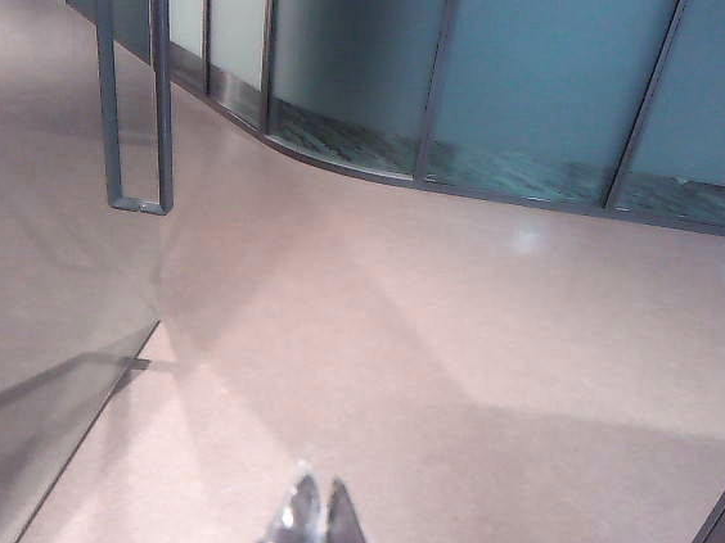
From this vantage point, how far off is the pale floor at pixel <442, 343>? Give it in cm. 177.4 cm or so.
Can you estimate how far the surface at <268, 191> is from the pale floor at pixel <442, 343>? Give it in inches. I get 49.2 in.
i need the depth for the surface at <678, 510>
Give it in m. I'd estimate 1.288 m.
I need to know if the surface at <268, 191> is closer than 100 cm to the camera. no
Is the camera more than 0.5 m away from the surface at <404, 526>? yes
